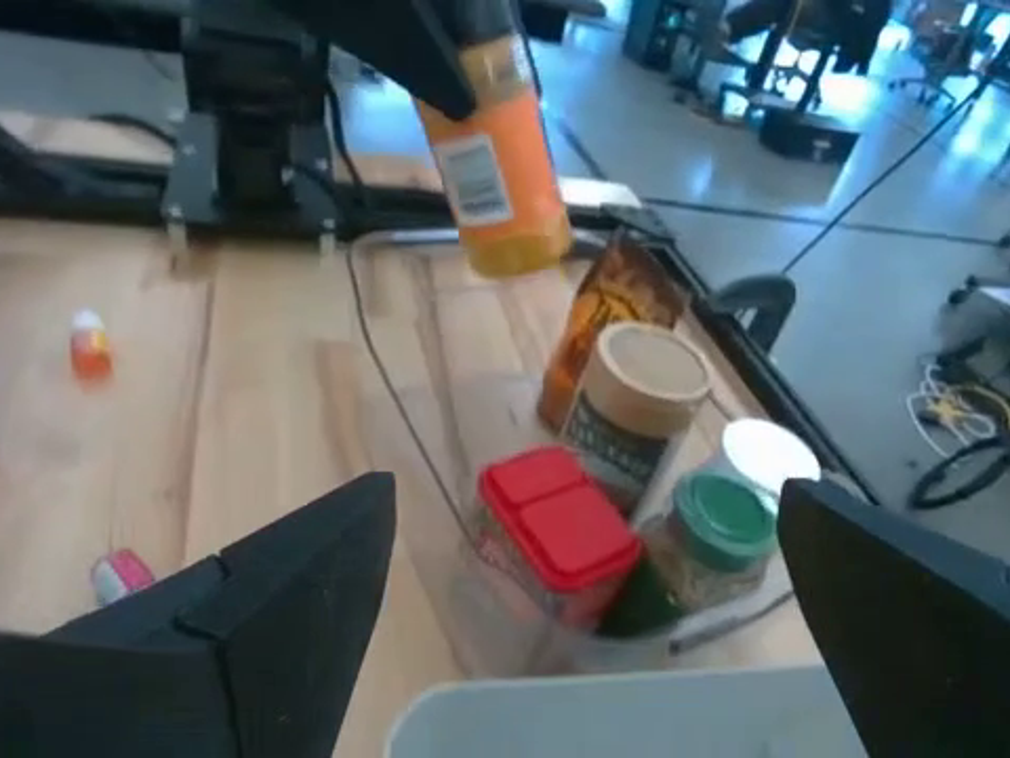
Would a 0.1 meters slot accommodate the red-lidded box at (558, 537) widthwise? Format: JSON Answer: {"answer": true}
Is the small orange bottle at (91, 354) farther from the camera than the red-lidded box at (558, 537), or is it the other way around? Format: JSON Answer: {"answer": "small orange bottle"}
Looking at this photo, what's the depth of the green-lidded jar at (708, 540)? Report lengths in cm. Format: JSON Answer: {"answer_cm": 25.1}
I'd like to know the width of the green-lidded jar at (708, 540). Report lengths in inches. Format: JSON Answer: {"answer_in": 1.7}
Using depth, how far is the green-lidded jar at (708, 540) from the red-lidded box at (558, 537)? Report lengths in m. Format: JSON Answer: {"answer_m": 0.057}
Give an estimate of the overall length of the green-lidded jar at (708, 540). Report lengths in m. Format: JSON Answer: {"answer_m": 0.062}
